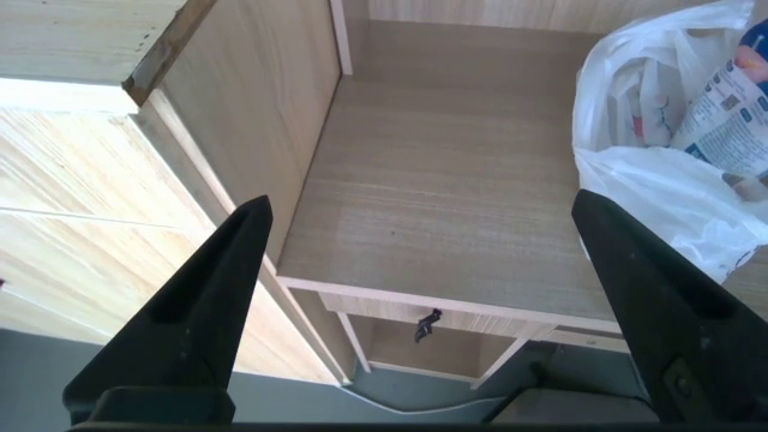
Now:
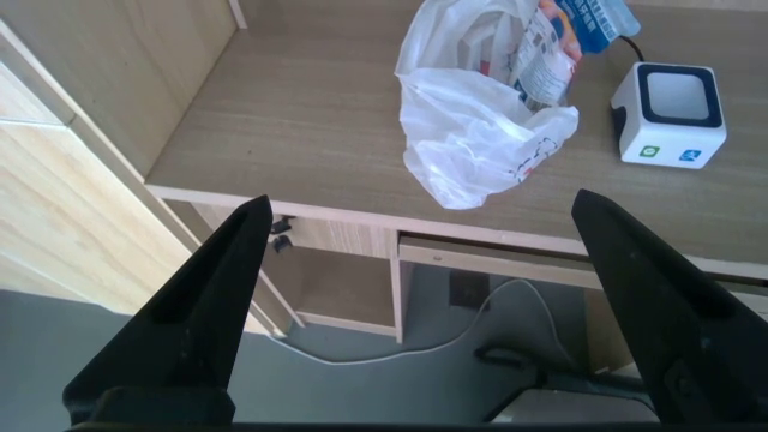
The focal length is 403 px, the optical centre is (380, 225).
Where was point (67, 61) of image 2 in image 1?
[230, 159]
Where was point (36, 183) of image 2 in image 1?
[146, 273]
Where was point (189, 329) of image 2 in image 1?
on the gripper
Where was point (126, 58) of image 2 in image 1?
[270, 137]
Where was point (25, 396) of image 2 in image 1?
out of view
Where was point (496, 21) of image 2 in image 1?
[639, 67]
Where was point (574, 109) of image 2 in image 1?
out of view
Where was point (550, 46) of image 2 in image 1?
[758, 114]
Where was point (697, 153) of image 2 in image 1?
out of view
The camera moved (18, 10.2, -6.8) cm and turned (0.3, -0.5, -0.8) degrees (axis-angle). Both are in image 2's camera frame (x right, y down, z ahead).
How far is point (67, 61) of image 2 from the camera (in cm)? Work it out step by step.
Same point in image 1: (230, 159)
Lens distortion: small
With the camera's turn undone = (230, 159) rotated by (-0.3, 0.5, 0.8) degrees = (235, 159)
Shift in x = 235 - 67 = 168 px
Pixels from centre = 235 - 380 = -145 px
Depth = (focal length * move right - pixels from centre * move ahead) / shift = (403 * 18 - (-145) * (-6.8)) / 168 = (7254 - 986) / 168 = 6268 / 168 = 37.3 cm
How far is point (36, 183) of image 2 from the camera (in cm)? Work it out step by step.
Same point in image 1: (146, 273)
Lens distortion: small
With the camera's turn undone = (146, 273) rotated by (-0.3, 0.5, 0.8) degrees = (150, 272)
Shift in x = 150 - 36 = 114 px
Pixels from centre = 150 - 380 = -230 px
Depth = (focal length * move right - pixels from centre * move ahead) / shift = (403 * 18 - (-230) * (-6.8)) / 114 = (7254 - 1564) / 114 = 5690 / 114 = 49.9 cm
